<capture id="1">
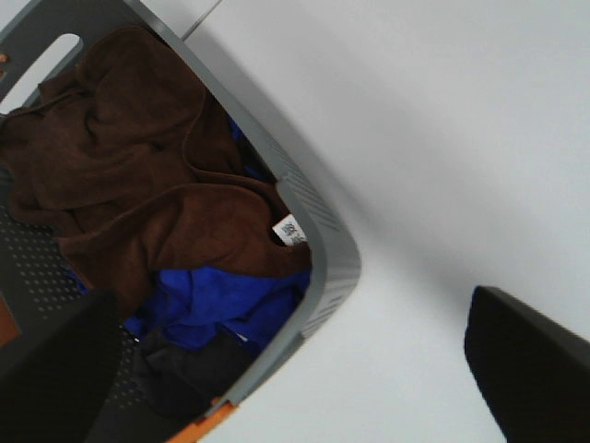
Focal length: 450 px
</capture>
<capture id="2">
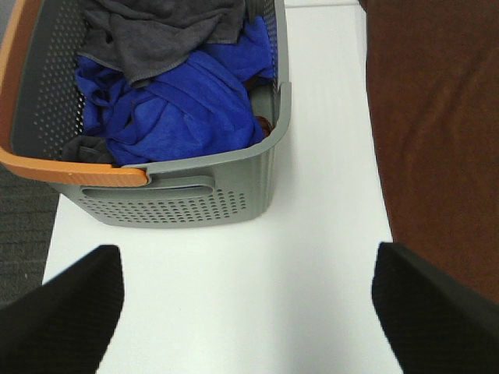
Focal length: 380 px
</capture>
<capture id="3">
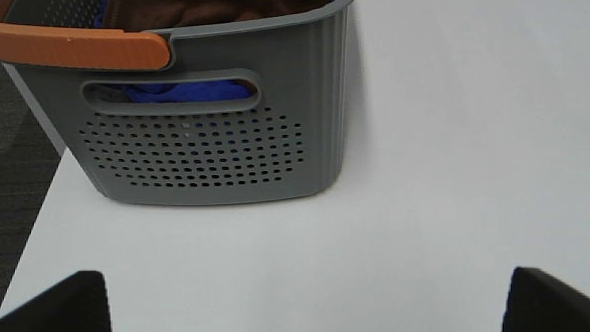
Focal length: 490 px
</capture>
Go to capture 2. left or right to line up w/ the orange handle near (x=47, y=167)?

Left

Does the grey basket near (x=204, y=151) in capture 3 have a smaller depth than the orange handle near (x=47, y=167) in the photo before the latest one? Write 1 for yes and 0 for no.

0

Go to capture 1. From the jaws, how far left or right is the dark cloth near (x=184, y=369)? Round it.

Left 4 inches

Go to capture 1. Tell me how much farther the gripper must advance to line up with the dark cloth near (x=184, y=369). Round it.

Approx. 10 inches

